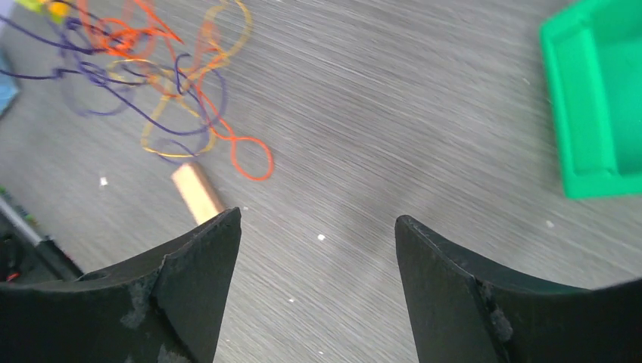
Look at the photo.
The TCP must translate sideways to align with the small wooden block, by 11 cm to the left.
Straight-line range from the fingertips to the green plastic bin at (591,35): 20 cm.
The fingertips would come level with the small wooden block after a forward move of 10 cm.
